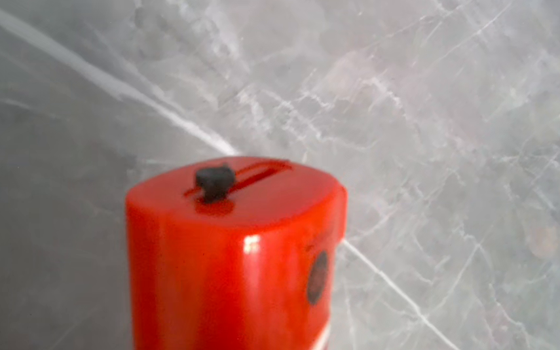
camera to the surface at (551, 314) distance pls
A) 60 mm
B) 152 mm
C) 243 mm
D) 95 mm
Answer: C) 243 mm
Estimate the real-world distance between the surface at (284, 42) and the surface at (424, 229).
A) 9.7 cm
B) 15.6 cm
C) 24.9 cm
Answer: A) 9.7 cm
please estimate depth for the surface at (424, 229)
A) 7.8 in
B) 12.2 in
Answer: A) 7.8 in
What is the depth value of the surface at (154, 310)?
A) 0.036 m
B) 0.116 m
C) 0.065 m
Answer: C) 0.065 m
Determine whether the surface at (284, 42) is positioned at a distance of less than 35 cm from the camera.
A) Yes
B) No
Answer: A) Yes
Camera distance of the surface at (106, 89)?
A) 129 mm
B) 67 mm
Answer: A) 129 mm
